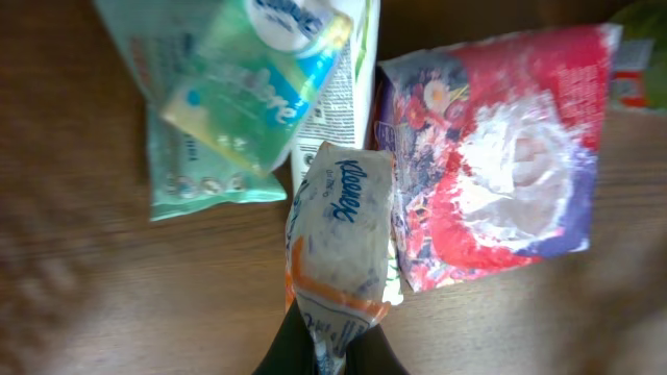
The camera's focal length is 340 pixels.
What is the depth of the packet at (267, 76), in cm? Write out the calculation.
Real span ~ 4.9 cm
Endpoints: (202, 40), (313, 102)
Apparent span = sqrt((313 - 202)**2 + (102 - 40)**2) = 127 px
Depth = focal length * real span / apparent span = 340 * 4.9 / 127 = 13.1 cm
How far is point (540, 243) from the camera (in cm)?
19.6
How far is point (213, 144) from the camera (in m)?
0.140
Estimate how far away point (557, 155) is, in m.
0.171
